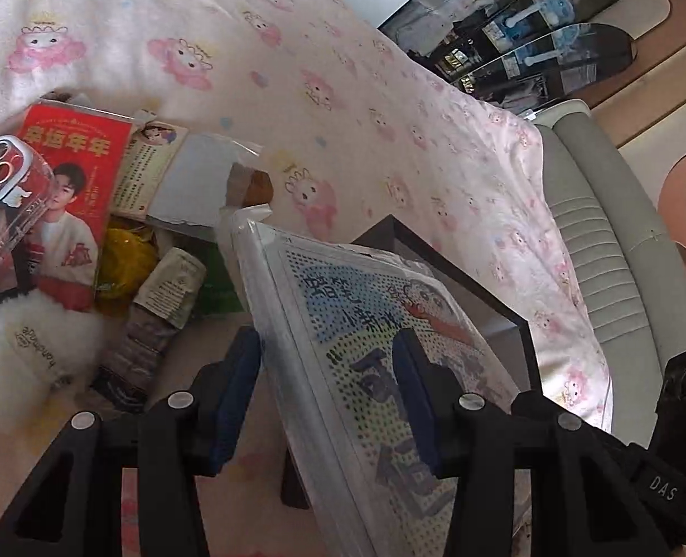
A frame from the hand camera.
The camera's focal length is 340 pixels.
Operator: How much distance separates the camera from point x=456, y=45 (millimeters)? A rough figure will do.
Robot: ~1594 mm.
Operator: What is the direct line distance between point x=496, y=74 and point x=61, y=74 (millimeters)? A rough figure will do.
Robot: ~2260 mm.
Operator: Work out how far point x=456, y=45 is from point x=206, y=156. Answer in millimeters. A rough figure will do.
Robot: ~2003 mm.
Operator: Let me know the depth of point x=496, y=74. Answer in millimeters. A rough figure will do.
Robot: ~1727 mm.
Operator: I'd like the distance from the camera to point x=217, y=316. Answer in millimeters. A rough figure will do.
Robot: ~241 mm.
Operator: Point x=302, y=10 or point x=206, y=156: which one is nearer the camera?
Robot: Point x=206, y=156.
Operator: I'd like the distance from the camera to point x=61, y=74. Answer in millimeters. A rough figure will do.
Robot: ~174 mm.
